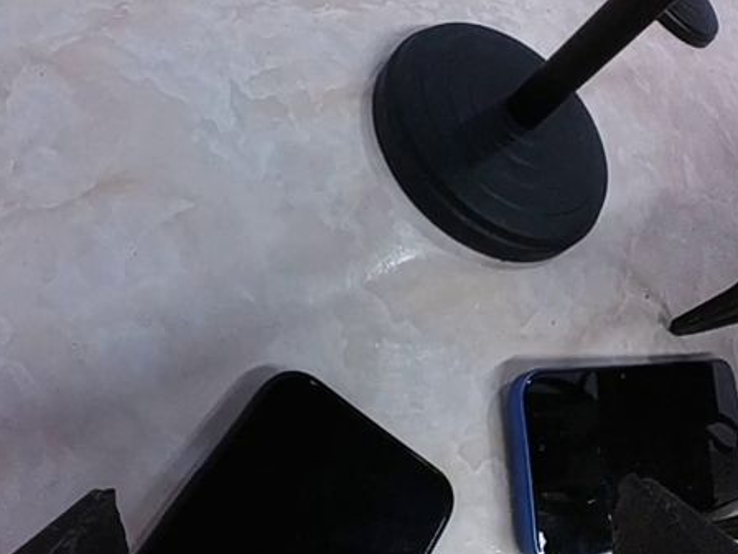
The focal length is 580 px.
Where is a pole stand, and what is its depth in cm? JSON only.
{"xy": [511, 190], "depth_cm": 21.5}
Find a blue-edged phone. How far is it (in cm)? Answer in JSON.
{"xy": [664, 421], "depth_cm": 21.3}
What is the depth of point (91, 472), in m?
0.136
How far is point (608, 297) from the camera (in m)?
0.238
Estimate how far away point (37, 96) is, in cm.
17.2
